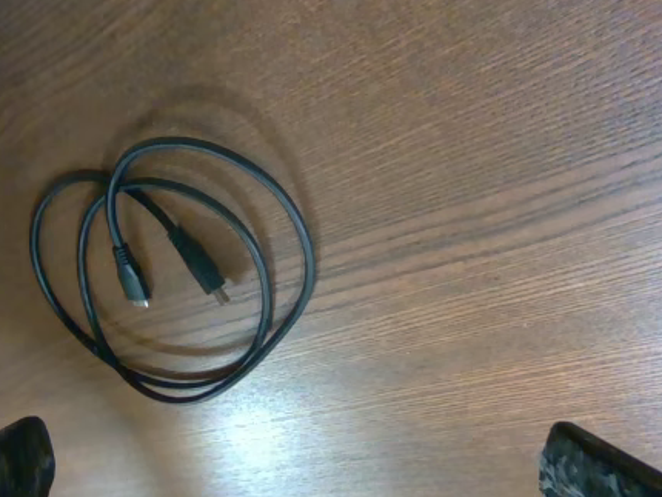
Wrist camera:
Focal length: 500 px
The horizontal offset in the image from the tool tip to the black plug at (199, 262) is 5.6cm to the left.
Counting only the direction the gripper points, the black plug at (199, 262) is ahead of the jaw tips by 19.1cm.
